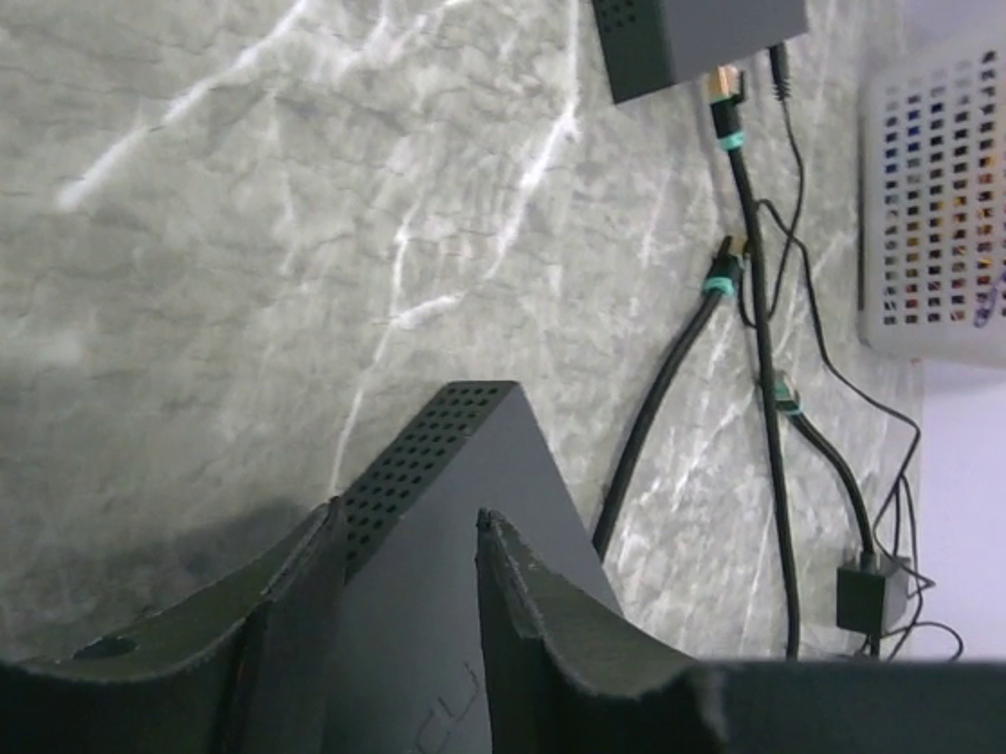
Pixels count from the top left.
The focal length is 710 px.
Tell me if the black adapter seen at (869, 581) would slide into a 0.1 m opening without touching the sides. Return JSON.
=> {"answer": true}
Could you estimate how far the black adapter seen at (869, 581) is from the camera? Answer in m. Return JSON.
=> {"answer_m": 0.477}
